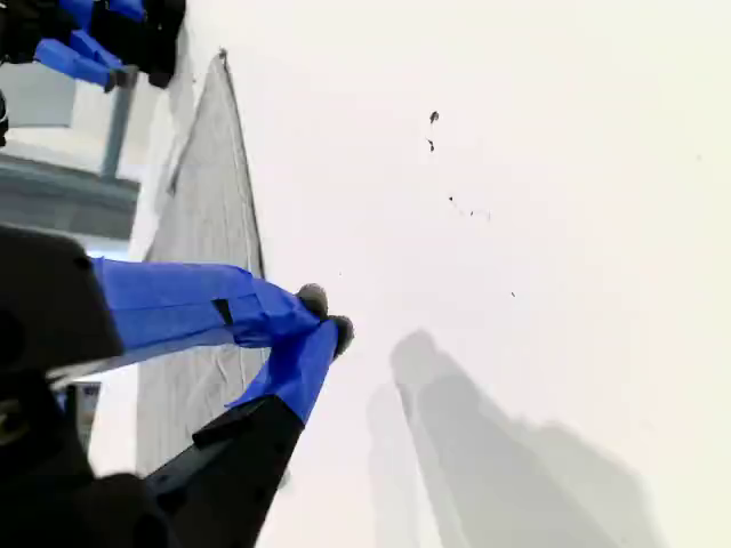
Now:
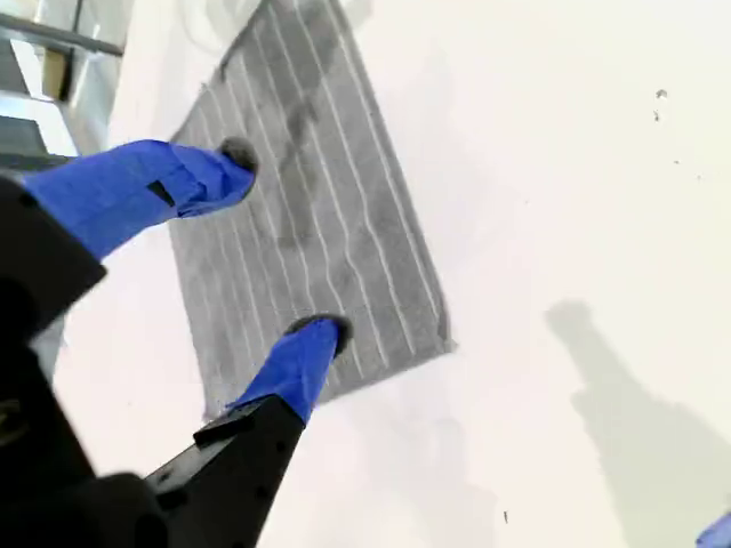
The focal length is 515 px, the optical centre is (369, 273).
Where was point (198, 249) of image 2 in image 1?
[145, 364]
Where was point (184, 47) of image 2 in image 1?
[159, 171]
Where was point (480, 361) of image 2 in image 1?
[301, 489]
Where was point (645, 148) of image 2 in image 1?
[425, 188]
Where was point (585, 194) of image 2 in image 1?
[380, 256]
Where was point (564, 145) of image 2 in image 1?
[365, 201]
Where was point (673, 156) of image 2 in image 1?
[449, 192]
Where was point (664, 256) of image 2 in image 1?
[447, 326]
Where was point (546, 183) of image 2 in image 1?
[352, 248]
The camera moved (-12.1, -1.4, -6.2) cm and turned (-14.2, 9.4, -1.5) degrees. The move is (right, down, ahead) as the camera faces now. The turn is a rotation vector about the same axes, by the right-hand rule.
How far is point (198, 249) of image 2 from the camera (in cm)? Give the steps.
Match in image 1: (145, 364)
Lens distortion: small
With the camera's turn undone = (145, 364) rotated by (14.2, -9.4, 1.5) degrees = (38, 230)
Shift in x = 38 − 198 = -160 px
Pixels from centre = 38 − 369 = -331 px
Depth = (focal length × move right − pixels from centre × move ahead) / shift = (515 × (-12.1) − (-331) × (-6.2)) / (-160) = (-6231.5 − 2052.2) / (-160) = -8283.7 / (-160) = 51.8 cm
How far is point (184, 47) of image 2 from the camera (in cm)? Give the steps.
Match in image 1: (159, 171)
Lens distortion: small
With the camera's turn undone = (159, 171) rotated by (14.2, -9.4, 1.5) degrees = (31, 3)
Shift in x = 31 − 184 = -153 px
Pixels from centre = 31 − 369 = -338 px
Depth = (focal length × move right − pixels from centre × move ahead) / shift = (515 × (-12.1) − (-338) × (-6.2)) / (-153) = (-6231.5 − 2095.6) / (-153) = -8327.1 / (-153) = 54.4 cm
